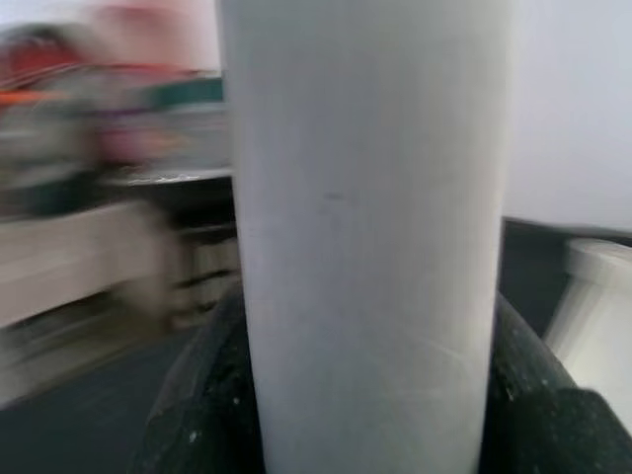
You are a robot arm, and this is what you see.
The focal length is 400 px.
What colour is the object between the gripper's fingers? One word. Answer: White
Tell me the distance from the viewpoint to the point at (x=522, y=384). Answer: approximately 58 mm
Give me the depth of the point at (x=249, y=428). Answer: approximately 59 mm
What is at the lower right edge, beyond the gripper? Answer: A blurry white object
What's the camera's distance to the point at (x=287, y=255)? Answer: approximately 52 mm
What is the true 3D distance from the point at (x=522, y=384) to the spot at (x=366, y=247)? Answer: approximately 32 mm
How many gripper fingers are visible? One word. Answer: Two
